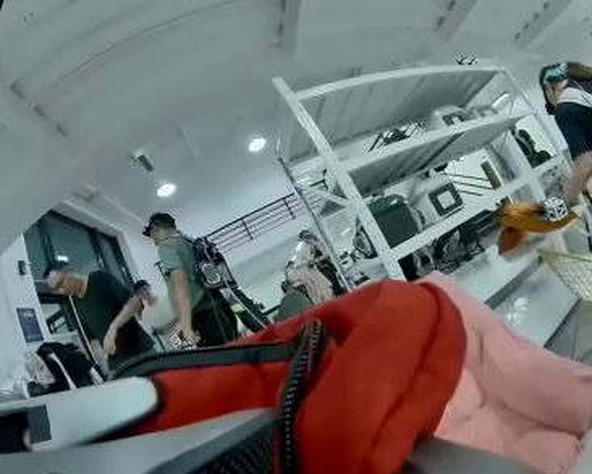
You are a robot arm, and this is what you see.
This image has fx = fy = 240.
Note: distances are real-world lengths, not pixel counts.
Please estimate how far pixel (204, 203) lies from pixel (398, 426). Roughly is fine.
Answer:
~7.15 metres.
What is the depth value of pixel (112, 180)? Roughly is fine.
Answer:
~4.49 metres.
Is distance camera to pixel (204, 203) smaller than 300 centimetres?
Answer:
Nope.
